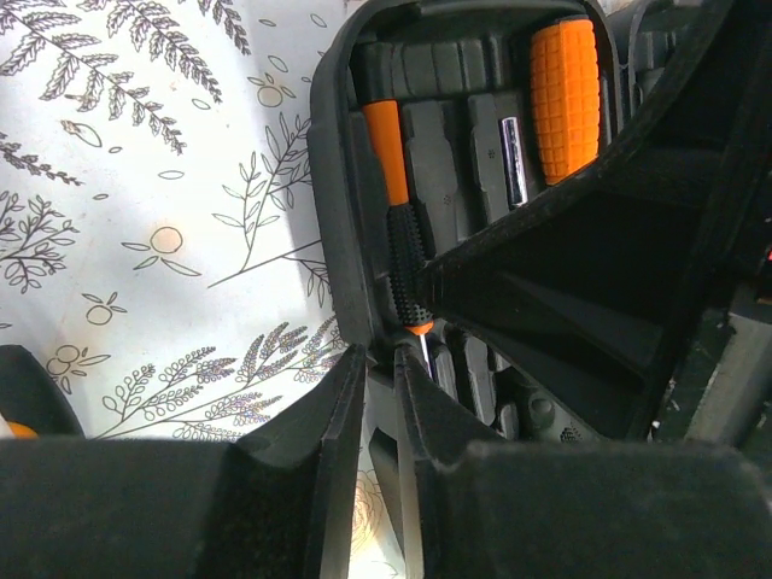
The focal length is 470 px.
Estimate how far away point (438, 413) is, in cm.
9.0
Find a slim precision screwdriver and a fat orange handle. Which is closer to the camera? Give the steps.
Slim precision screwdriver: at (405, 246), depth ≈ 15.5 cm
Fat orange handle: at (563, 54), depth ≈ 18.0 cm
Compare the depths: 15.5 < 18.0
Closer: slim precision screwdriver
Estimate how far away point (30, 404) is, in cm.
11.0
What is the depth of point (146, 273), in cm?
13.5
